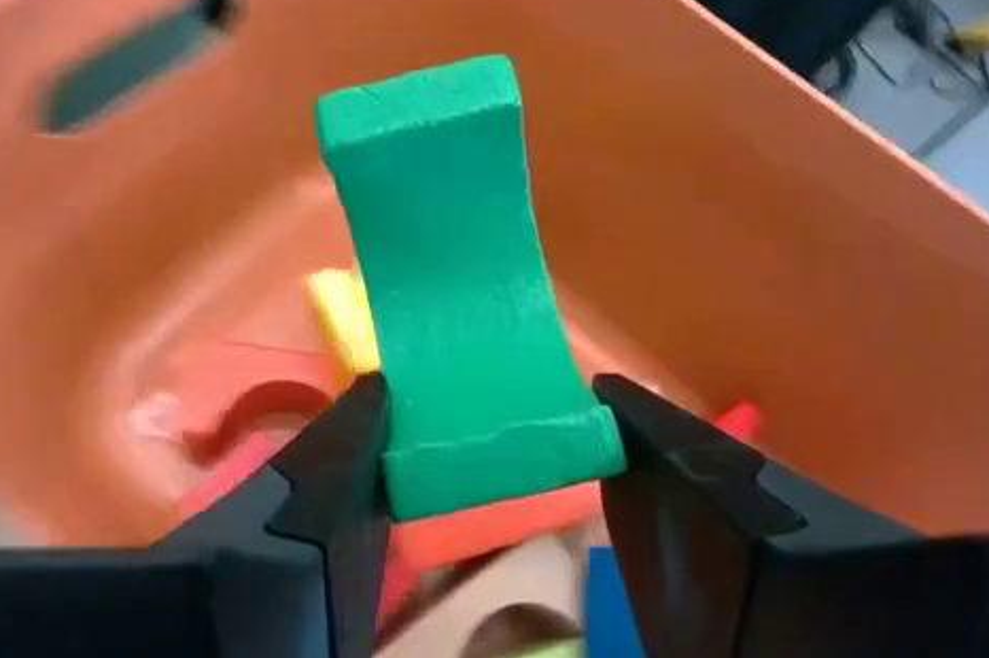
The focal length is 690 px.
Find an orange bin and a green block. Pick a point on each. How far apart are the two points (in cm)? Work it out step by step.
Orange bin: pixel (762, 177), depth ≈ 17.1 cm
Green block: pixel (459, 283), depth ≈ 10.6 cm
Gap across the image ≈ 8.4 cm
Depth gap = 17.1 − 10.6 = 6.5 cm
Straight-line distance = √(gap across the image² + depth gap²) = √(8.4² + 6.5²) = 10.6 cm
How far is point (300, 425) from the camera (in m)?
0.201
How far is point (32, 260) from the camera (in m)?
0.168
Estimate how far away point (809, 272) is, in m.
0.179
